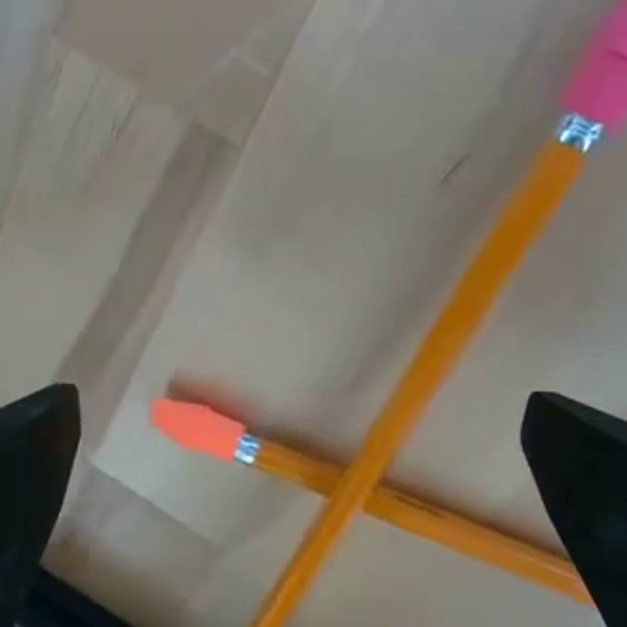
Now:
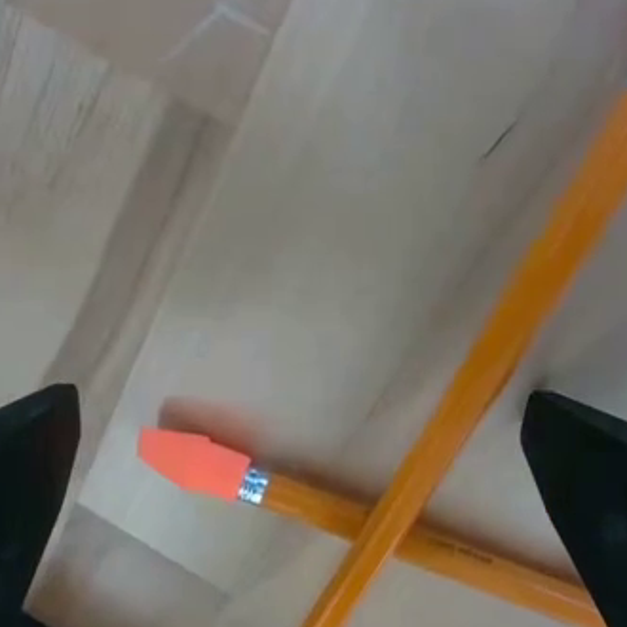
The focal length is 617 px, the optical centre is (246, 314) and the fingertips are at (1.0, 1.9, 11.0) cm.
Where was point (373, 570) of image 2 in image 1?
[342, 525]
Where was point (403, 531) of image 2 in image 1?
[369, 489]
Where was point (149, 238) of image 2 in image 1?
[166, 237]
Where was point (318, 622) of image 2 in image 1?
[293, 572]
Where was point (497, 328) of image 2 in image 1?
[449, 318]
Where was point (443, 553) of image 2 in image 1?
[402, 509]
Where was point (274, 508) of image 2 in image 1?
[263, 469]
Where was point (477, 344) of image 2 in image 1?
[433, 332]
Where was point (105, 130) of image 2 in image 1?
[133, 146]
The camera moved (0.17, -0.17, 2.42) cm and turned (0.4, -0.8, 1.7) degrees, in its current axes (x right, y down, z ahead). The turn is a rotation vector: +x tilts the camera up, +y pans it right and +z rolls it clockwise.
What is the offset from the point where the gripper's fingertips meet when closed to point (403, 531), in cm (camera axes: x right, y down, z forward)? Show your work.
Match in image 1: (369, 489)
Lens distortion: small
Corrected for the turn = (369, 489) rotated by (-0.4, 0.8, -1.7) degrees = (383, 490)
Disparity in y = 490 - 531 = -41 px
Pixels from centre = 490 - 314 = 176 px
Depth = (focal length · move down - pixels from centre · move ahead) / disparity = (617 · (-0.17) - 176 · 2.42) / (-41) = (-104.89 - 425.92) / (-41) = -530.81 / (-41) = 12.9 cm
Right of the camera = (x - centre x) · depth / focal length = (403 - 246) · 12.9 / 617 = 3.3 cm
Down from the camera = (y - centre y) · depth / focal length = (531 - 314) · 12.9 / 617 = 4.5 cm
Offset = (right, down, depth) - fingertips = (3.3, 4.5, 12.9) - (1.0, 1.9, 11.0) = (2.3, 2.6, 1.9) cm
If I closed now, would that point be between the fingertips? no
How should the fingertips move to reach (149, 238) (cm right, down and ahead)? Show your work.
Match in image 1: (166, 237)
Lens distortion: small
Corrected for the turn = (166, 237) rotated by (-0.4, 0.8, -1.7) degrees = (173, 244)
Disparity in x = 173 - 149 = 24 px
Pixels from centre = 173 - 246 = -73 px
Depth = (focal length · move right - pixels from centre · move ahead) / disparity = (617 · 0.17 - (-73) · 2.42) / 24 = (104.89 - (-176.66)) / 24 = 281.55 / 24 = 11.7 cm
Right of the camera = (x - centre x) · depth / focal length = (149 - 246) · 11.7 / 617 = -1.8 cm
Down from the camera = (y - centre y) · depth / focal length = (238 - 314) · 11.7 / 617 = -1.4 cm
Offset = (right, down, depth) - fingertips = (-1.8, -1.4, 11.7) - (1.0, 1.9, 11.0) = (-2.8, -3.3, 0.7) cm
If I closed now, would that point be between the fingertips? no
